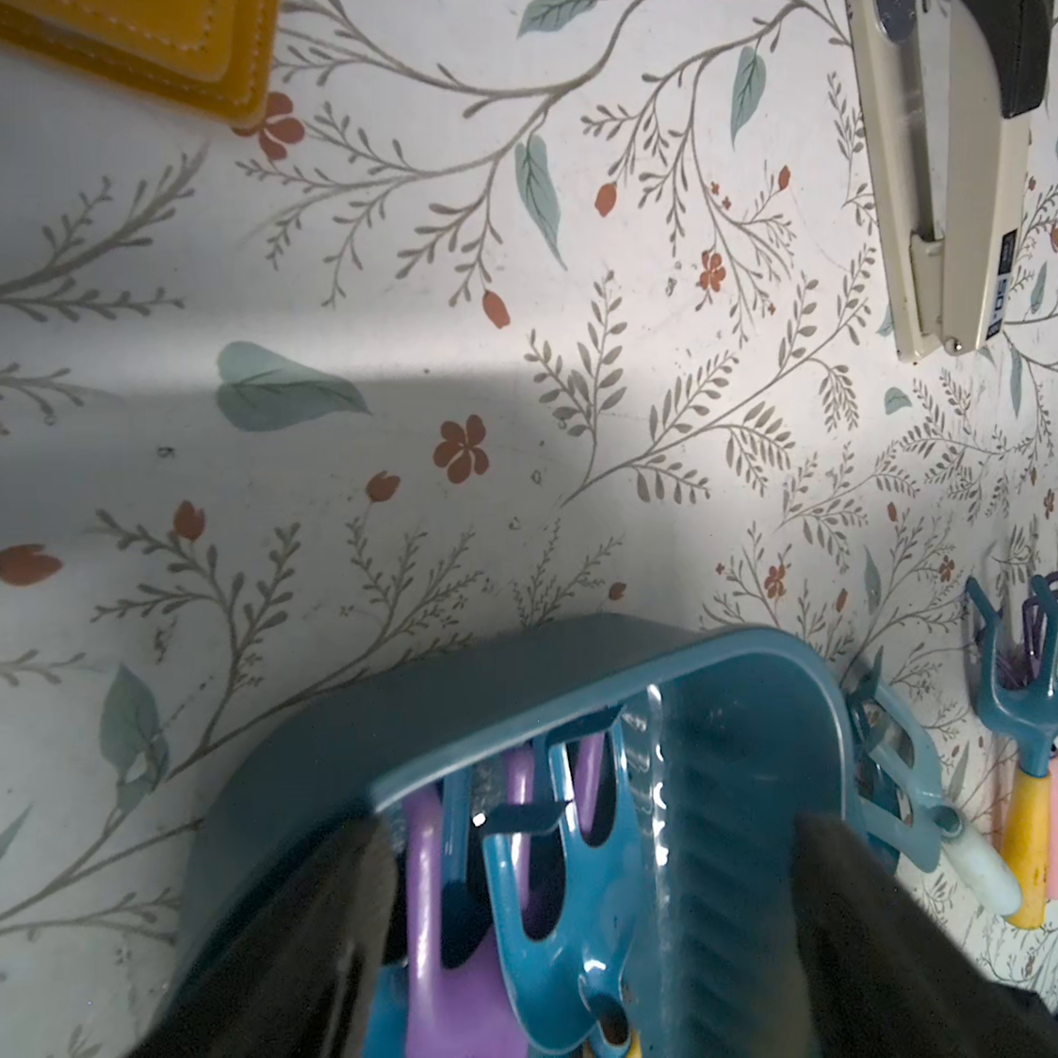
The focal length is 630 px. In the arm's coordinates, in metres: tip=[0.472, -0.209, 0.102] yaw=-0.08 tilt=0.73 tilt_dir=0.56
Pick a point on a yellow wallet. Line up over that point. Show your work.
Yellow wallet: pixel (146, 8)
Going straight down, the gripper lands at: (397, 688)
Error right in the picture: about -0.048 m
Error up in the picture: about 0.128 m
Picture right, in the arm's axes = (cos(yaw), sin(yaw)) = (cos(-0.08), sin(-0.08)) = (0.997, -0.080)
Picture up, in the arm's axes = (-sin(yaw), cos(yaw)) = (0.080, 0.997)
Move = error right * picture right + error up * picture up = -0.048 * (0.997, -0.080) + 0.128 * (0.080, 0.997) = (-0.038, 0.131) m
Target = tip + move = (0.472, -0.209) + (-0.038, 0.131) = (0.434, -0.078) m
Length of the move = sqrt((-0.038)^2 + 0.131^2) = 0.136 m
Already lined up (within 0.02 m)? 0.136 >= 0.02, so no
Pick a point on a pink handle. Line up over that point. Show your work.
Pink handle: pixel (1057, 769)
Going straight down, the gripper lands at: (397, 688)
Error right in the picture: about 0.393 m
Error up in the picture: about -0.122 m
Picture right, in the arm's axes = (cos(yaw), sin(yaw)) = (cos(-0.08), sin(-0.08)) = (0.997, -0.080)
Picture up, in the arm's axes = (-sin(yaw), cos(yaw)) = (0.080, 0.997)
Move = error right * picture right + error up * picture up = 0.393 * (0.997, -0.080) + (-0.122) * (0.080, 0.997) = (0.382, -0.153) m
Target = tip + move = (0.472, -0.209) + (0.382, -0.153) = (0.854, -0.362) m
Length of the move = sqrt(0.382^2 + (-0.153)^2) = 0.412 m
Already lined up (within 0.02 m)? 0.412 >= 0.02, so no
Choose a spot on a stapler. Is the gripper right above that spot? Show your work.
Stapler: pixel (951, 259)
Going straight down, the gripper lands at: (397, 688)
Error right in the picture: about 0.218 m
Error up in the picture: about 0.128 m
Picture right, in the arm's axes = (cos(yaw), sin(yaw)) = (cos(-0.08), sin(-0.08)) = (0.997, -0.080)
Picture up, in the arm's axes = (-sin(yaw), cos(yaw)) = (0.080, 0.997)
Move = error right * picture right + error up * picture up = 0.218 * (0.997, -0.080) + 0.128 * (0.080, 0.997) = (0.228, 0.110) m
Target = tip + move = (0.472, -0.209) + (0.228, 0.110) = (0.700, -0.099) m
Length of the move = sqrt(0.228^2 + 0.110^2) = 0.253 m
Lined up (within 0.02 m)? 0.253 >= 0.02, so no
